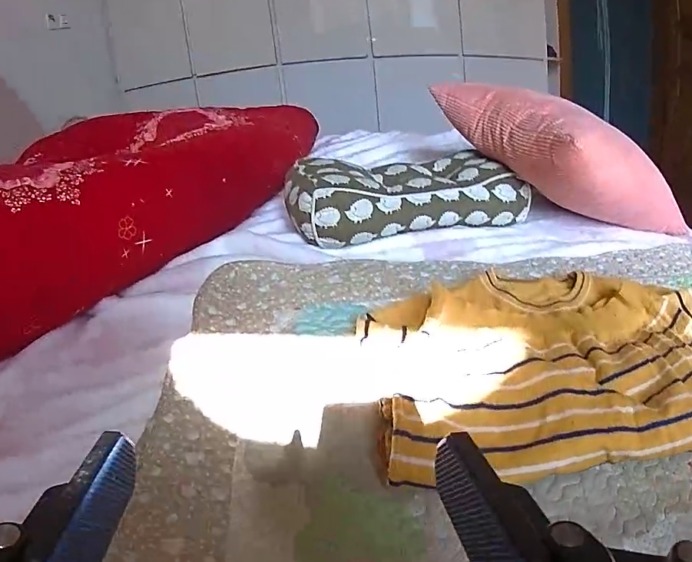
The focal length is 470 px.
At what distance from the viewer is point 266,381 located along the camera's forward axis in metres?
0.474

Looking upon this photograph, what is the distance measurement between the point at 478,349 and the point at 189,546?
1.146 ft

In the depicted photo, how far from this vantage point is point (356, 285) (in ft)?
2.017

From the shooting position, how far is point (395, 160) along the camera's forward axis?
115.9 cm

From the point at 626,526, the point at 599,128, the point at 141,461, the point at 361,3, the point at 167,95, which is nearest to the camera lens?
the point at 626,526

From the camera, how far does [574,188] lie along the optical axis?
0.657 metres

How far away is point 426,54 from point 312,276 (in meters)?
1.780

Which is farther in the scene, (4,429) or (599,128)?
(599,128)

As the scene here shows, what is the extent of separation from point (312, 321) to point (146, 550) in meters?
0.337

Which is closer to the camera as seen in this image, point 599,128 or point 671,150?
point 599,128

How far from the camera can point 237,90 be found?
2134 mm

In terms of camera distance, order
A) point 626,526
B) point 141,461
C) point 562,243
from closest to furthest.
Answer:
point 626,526 → point 141,461 → point 562,243

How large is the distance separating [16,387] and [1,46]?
151.5 centimetres

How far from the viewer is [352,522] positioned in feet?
1.067

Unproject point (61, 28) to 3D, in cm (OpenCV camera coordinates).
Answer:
(-120.0, -114.7, 158.4)

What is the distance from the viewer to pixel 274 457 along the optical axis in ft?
1.259

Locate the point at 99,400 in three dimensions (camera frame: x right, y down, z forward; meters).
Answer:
(-0.264, 0.128, 0.447)

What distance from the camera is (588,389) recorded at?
1.198 feet

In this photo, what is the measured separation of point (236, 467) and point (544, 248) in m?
0.575

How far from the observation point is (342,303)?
58.9 cm

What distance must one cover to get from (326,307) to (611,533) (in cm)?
41.2

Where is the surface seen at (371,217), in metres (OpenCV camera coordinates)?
(0.040, -0.097, 0.723)

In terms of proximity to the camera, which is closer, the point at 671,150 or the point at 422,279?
the point at 422,279
